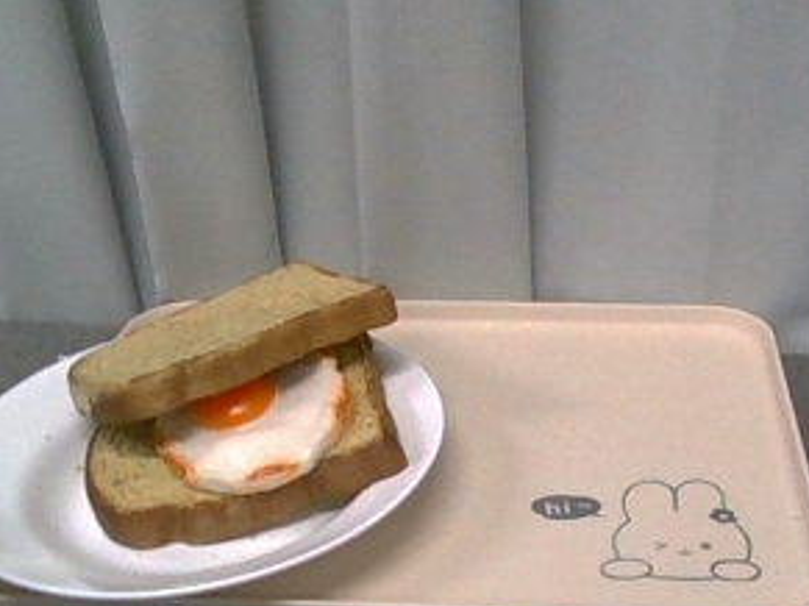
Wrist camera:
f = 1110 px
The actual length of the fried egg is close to 3.3 in.
